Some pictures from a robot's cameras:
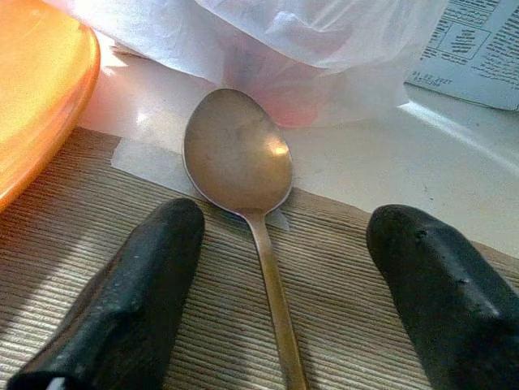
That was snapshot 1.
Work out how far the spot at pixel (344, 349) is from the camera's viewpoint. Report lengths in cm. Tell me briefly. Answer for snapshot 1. 8.8 cm.
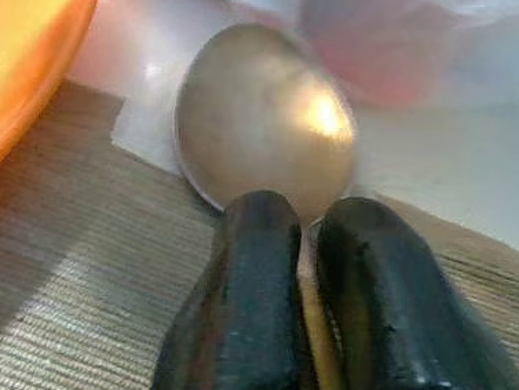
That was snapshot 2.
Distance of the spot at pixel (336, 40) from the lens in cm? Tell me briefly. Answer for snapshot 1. Close to 10.1 cm.
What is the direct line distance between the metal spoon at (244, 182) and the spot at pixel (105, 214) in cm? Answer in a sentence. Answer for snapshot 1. That's roughly 4.7 cm.
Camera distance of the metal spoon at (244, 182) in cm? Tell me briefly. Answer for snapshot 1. 11.7 cm or so.
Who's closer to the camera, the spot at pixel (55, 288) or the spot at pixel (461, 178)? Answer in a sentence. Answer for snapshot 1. The spot at pixel (55, 288) is closer.
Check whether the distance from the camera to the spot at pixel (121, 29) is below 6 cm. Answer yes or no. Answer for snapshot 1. No
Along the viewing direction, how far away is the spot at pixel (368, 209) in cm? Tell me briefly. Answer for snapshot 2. 9.8 cm.
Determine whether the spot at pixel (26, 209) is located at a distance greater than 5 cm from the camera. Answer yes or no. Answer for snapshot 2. Yes
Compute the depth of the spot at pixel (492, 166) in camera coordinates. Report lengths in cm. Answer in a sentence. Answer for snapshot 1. The spot at pixel (492, 166) sits about 16.2 cm away.
